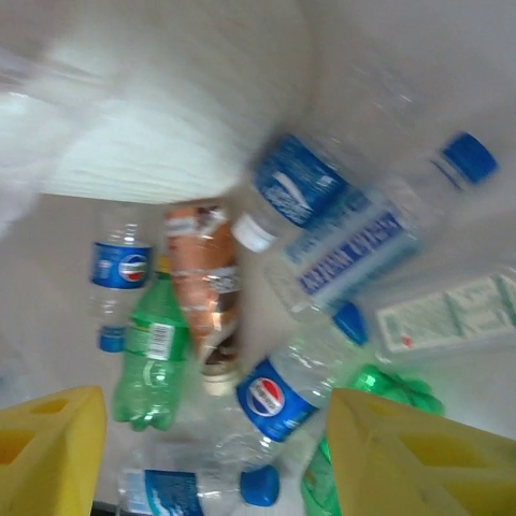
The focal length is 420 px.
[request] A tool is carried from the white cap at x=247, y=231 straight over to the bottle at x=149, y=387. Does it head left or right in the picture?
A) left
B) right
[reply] A) left
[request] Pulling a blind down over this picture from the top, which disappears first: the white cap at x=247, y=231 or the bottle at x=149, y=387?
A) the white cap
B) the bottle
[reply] A) the white cap
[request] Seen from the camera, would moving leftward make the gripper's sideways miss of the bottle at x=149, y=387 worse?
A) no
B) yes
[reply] A) no
